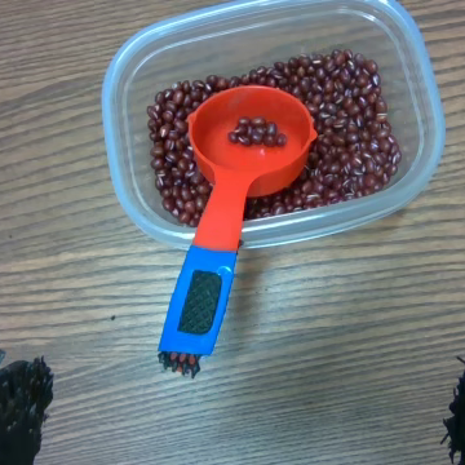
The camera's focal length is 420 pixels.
Prompt: Need depth of the orange scoop at (264, 178) from the camera.
Response: 0.203 metres.

Prompt: In tool terms, how much left/right and up/down until the tool tip points at the orange scoop at (264, 178)?
Response: Right 0.003 metres, then up 0.010 metres.

